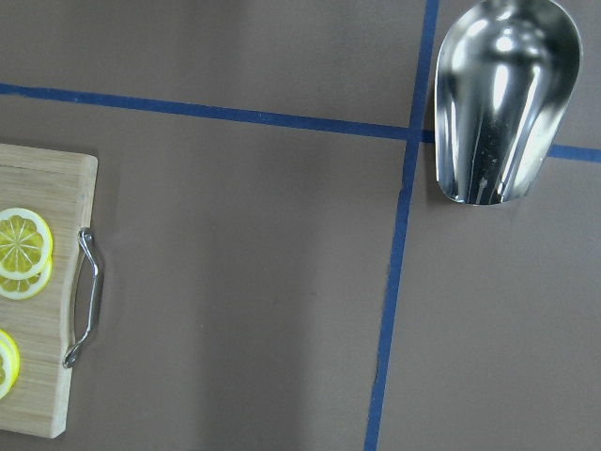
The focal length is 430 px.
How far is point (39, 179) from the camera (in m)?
0.359
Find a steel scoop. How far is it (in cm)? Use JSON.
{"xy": [510, 56], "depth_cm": 30.4}
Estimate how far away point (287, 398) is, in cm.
35.7
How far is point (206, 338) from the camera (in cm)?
36.4
